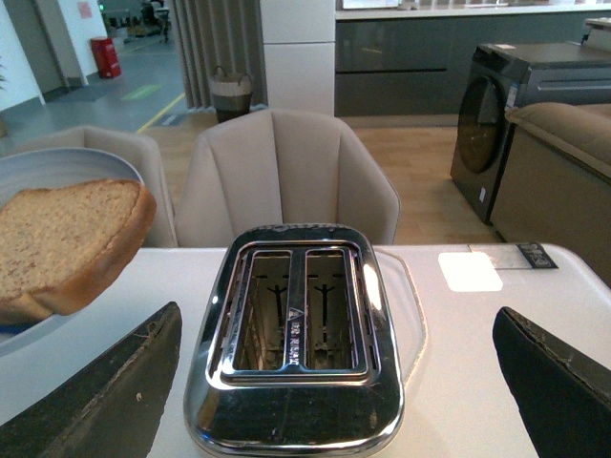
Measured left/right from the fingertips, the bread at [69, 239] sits 16.6cm left.
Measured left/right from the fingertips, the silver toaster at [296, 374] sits 1.5cm left.
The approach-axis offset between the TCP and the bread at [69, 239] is 13.9cm.
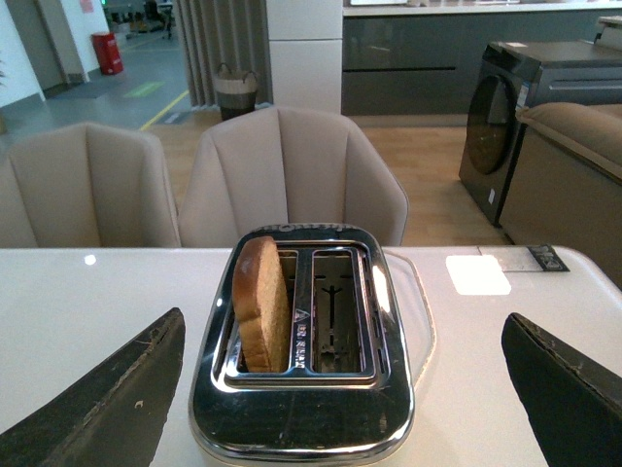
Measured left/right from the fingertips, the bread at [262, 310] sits 4.4cm left.
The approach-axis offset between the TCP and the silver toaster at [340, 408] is 7.8cm.
